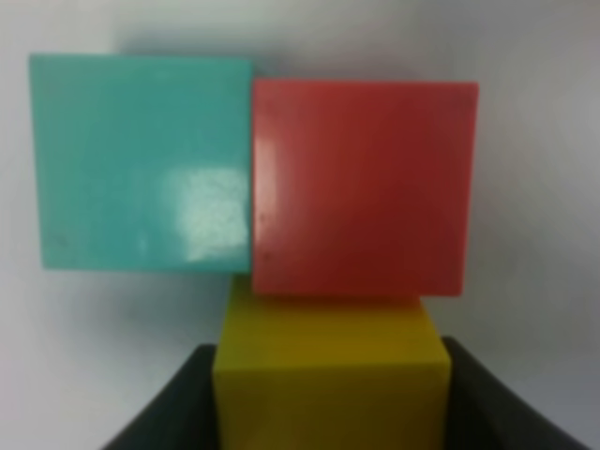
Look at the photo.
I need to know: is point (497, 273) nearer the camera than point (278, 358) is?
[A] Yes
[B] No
[B] No
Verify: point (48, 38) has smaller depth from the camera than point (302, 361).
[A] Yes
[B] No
[B] No
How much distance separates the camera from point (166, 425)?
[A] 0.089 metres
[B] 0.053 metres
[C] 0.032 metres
[A] 0.089 metres
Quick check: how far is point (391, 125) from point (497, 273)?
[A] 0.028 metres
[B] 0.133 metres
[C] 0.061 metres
[C] 0.061 metres
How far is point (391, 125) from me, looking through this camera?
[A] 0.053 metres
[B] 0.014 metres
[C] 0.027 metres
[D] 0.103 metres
[D] 0.103 metres
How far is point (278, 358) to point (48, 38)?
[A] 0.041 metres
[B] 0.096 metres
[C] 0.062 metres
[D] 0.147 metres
[B] 0.096 metres
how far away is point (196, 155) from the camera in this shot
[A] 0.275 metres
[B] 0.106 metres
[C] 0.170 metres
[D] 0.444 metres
[B] 0.106 metres
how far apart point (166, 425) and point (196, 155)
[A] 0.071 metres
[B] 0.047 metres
[B] 0.047 metres
